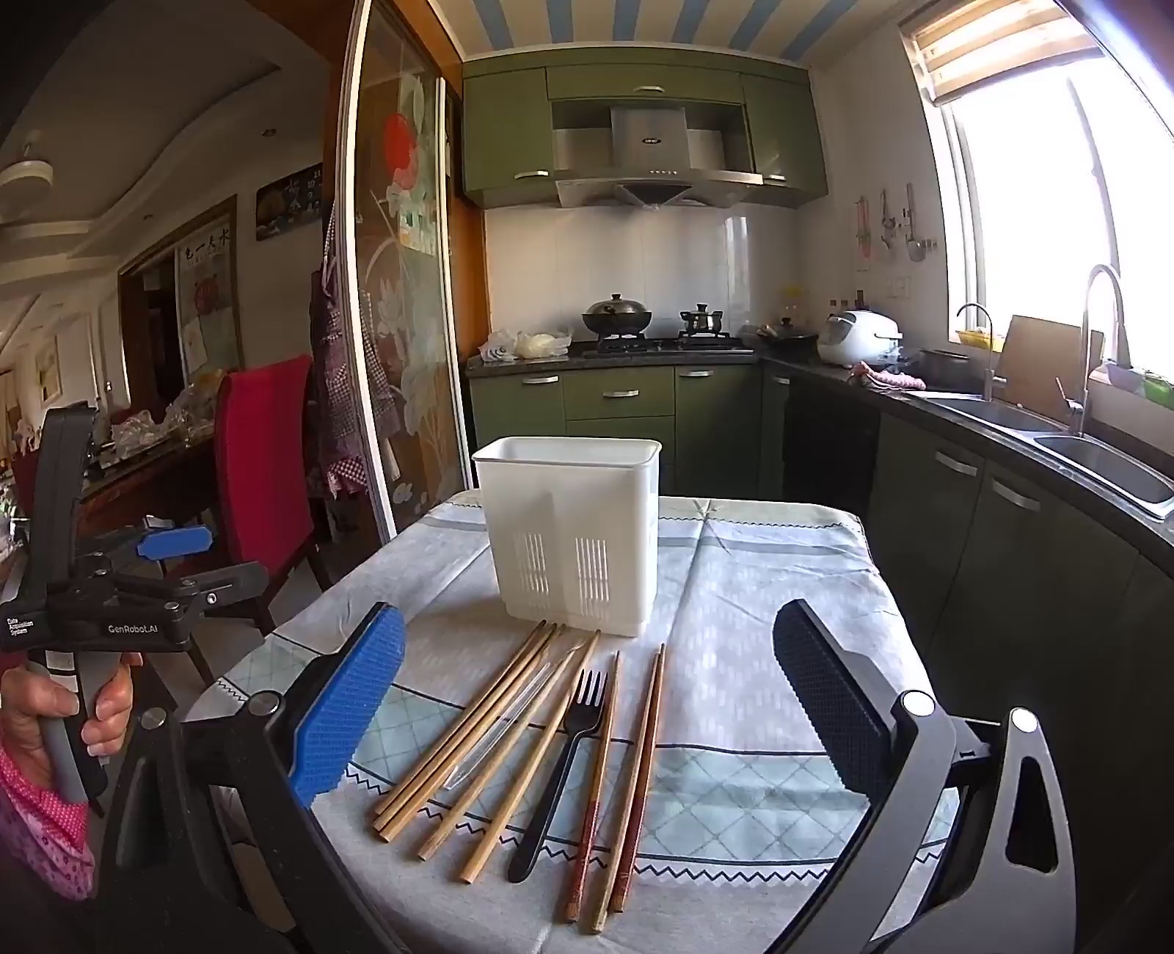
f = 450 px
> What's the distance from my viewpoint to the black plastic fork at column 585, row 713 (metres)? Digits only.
0.293
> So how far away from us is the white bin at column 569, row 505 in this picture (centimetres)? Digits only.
33.7
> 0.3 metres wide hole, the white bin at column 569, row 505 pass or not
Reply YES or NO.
YES.
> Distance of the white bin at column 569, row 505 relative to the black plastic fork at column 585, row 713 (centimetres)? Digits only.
15.4
